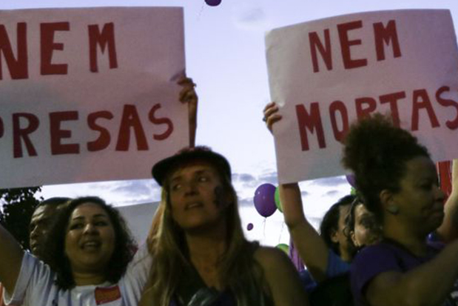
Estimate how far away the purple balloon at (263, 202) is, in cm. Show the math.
Opposite edges: (265, 183), (265, 217)
Real span: about 36.7 cm
Span in the image = 217 - 183 = 34 px
Focal length: about 1000 px
Distance from the camera = focal length * real span / span in the image = 1000 * 36.7 / 34 = 1079.4 cm
